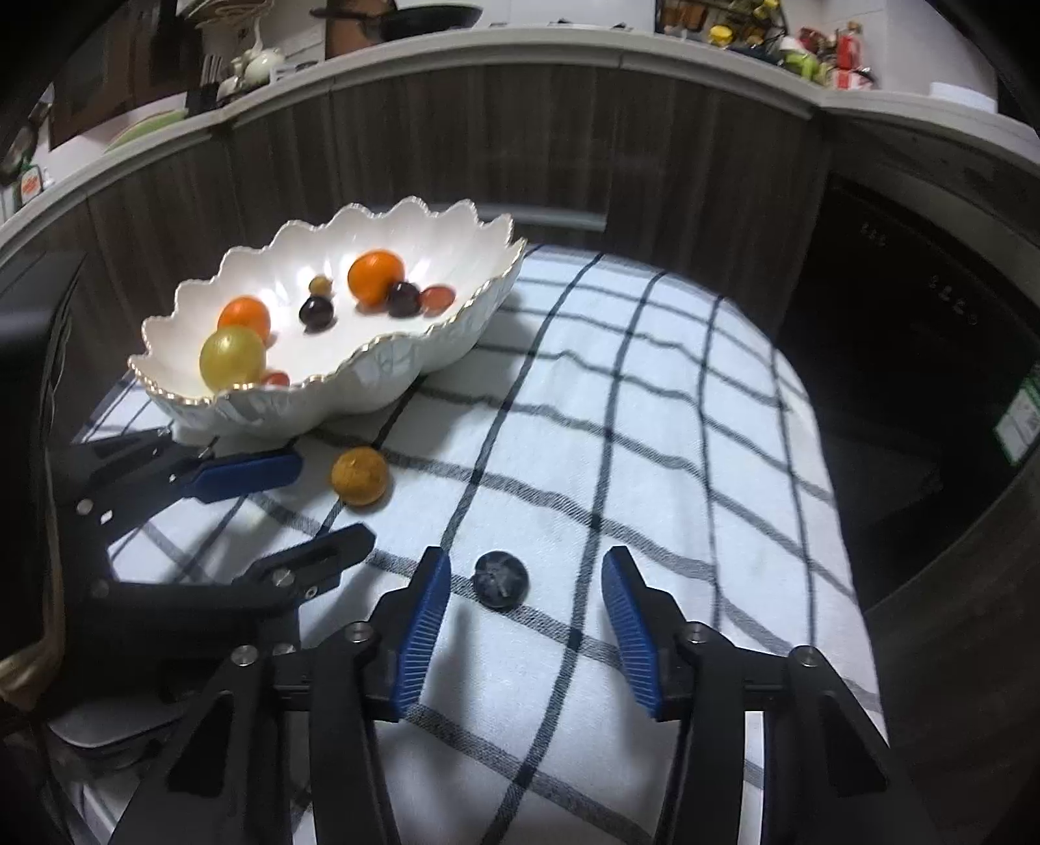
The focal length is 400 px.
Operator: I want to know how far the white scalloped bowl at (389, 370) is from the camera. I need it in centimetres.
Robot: Around 16.3 centimetres.
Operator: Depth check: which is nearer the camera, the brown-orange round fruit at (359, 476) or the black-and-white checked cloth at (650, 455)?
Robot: Looks like the brown-orange round fruit.
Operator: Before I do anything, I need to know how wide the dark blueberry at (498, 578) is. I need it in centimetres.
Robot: roughly 2.1 centimetres
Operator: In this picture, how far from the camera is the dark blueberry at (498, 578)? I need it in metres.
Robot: The dark blueberry at (498, 578) sits about 0.140 metres away.
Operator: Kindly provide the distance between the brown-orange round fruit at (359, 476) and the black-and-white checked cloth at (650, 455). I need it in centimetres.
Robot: approx 13.8 centimetres
